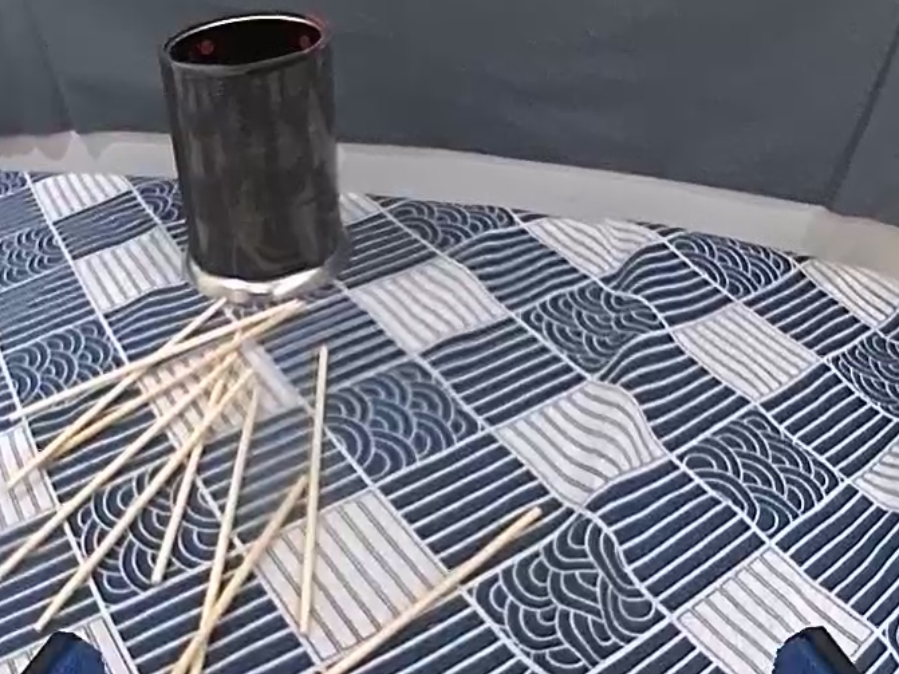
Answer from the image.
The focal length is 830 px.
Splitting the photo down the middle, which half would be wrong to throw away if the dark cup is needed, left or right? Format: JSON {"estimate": "left"}
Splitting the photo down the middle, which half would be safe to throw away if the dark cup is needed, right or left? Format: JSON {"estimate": "right"}
